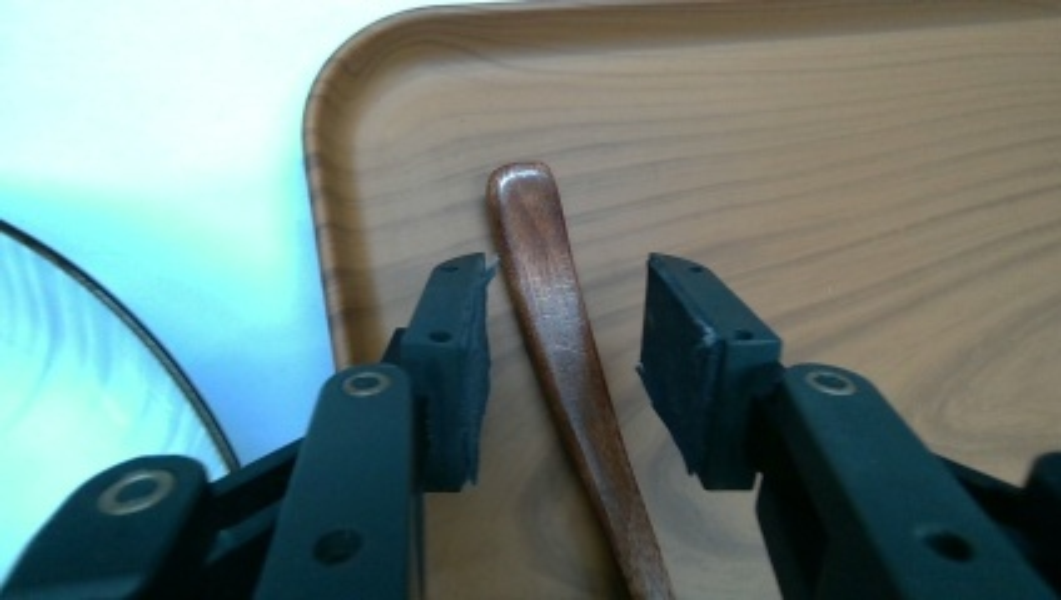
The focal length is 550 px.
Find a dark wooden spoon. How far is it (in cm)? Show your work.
Pixel: (559, 326)
Opposite edges: (545, 395), (605, 377)
Size in pixels = √((605 - 545)² + (395 - 377)²) = 63 px
Physical size ≈ 1.3 cm
Depth = focal length · physical size / size in pixels = 550 · 1.3 / 63 = 11.3 cm
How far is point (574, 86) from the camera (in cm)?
13.8
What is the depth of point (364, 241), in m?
0.114
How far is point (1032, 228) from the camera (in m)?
0.154
